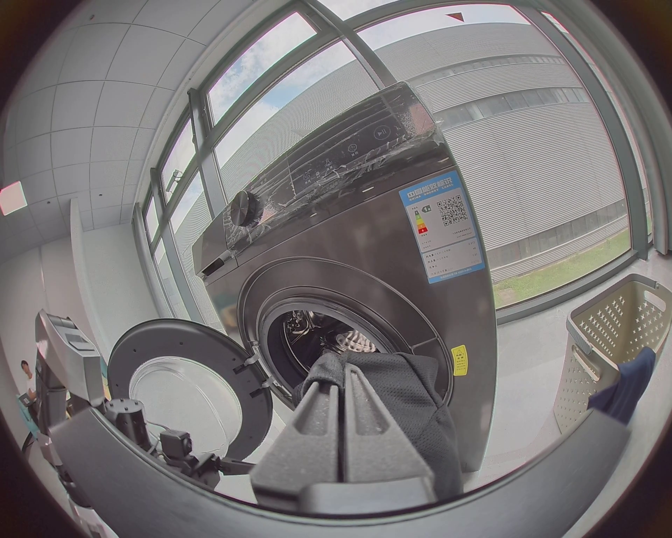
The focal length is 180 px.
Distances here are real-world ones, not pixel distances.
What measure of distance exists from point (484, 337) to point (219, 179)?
190.2 centimetres

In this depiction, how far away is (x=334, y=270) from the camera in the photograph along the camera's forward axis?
249 mm

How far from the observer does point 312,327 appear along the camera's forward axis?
2.320 feet

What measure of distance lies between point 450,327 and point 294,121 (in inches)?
55.40

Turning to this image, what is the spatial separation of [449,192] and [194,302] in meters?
2.910

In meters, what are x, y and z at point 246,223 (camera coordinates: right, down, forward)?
(-0.150, -0.074, 0.278)

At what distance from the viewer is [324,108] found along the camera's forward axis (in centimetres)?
91.7

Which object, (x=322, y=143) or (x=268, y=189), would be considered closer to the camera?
(x=322, y=143)

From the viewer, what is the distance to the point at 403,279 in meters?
0.209

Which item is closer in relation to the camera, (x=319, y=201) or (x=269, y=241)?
(x=319, y=201)

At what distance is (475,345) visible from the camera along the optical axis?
0.188 metres

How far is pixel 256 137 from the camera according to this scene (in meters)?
1.147

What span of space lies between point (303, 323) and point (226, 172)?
58.19 inches

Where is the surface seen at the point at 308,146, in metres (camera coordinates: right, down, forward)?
(-0.038, -0.162, 0.212)

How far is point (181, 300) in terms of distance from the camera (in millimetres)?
2158

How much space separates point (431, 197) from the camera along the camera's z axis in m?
0.171

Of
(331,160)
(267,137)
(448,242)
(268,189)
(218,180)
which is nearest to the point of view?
(448,242)

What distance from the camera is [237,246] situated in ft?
1.017

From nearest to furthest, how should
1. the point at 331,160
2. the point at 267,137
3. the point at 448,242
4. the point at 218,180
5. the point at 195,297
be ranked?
the point at 448,242, the point at 331,160, the point at 267,137, the point at 218,180, the point at 195,297

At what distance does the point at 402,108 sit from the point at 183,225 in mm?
2616

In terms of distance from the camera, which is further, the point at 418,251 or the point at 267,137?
the point at 267,137

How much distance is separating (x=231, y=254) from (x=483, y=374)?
0.471 meters

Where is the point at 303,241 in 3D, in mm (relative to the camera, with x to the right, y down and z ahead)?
(-46, -38, 251)
